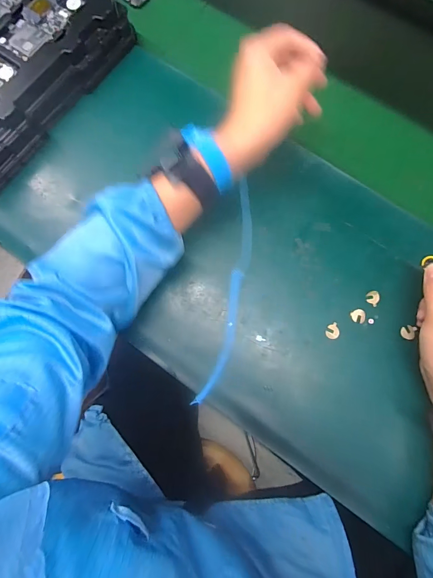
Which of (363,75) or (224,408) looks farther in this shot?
(363,75)

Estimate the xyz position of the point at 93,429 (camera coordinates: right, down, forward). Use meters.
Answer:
(-0.196, 0.224, 0.501)

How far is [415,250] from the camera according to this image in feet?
1.387

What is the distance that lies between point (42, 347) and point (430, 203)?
20.52 inches

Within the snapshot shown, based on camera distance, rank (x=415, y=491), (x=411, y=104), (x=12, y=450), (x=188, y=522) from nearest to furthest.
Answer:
(x=12, y=450) → (x=188, y=522) → (x=415, y=491) → (x=411, y=104)

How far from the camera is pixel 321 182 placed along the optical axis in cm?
43.5

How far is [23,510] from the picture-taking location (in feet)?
0.609

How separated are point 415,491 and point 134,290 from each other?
403mm

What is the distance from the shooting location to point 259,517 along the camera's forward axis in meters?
0.506

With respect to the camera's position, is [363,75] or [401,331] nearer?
[401,331]

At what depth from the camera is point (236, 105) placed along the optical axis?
32.6 centimetres

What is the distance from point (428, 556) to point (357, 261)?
1.068 ft

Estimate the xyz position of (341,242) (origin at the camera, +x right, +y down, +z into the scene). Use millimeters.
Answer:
(168, -62, 421)

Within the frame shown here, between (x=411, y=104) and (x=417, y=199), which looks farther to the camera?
(x=411, y=104)

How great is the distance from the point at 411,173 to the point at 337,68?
374 millimetres

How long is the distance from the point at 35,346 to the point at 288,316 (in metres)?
0.285

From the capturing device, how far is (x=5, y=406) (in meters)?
0.216

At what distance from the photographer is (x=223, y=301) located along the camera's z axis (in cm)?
40.6

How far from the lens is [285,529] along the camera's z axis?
0.509 metres

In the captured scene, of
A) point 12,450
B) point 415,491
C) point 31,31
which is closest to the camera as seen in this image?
point 12,450

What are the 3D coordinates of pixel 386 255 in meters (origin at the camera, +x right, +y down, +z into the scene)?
(0.222, -0.044, 0.413)

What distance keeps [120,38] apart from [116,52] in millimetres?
20

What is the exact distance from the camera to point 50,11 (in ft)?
1.467
